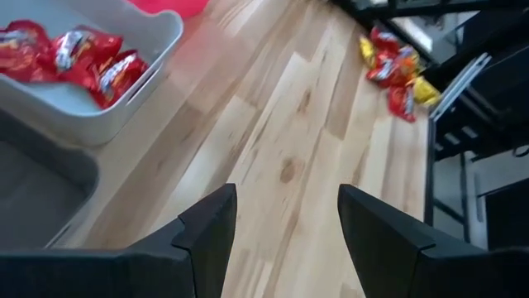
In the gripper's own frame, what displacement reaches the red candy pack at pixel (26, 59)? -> left 226mm, then up 52mm, then forward 156mm
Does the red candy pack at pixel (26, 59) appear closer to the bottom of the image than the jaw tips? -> no
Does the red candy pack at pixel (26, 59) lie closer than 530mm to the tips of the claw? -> yes
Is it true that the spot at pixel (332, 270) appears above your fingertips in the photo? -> no
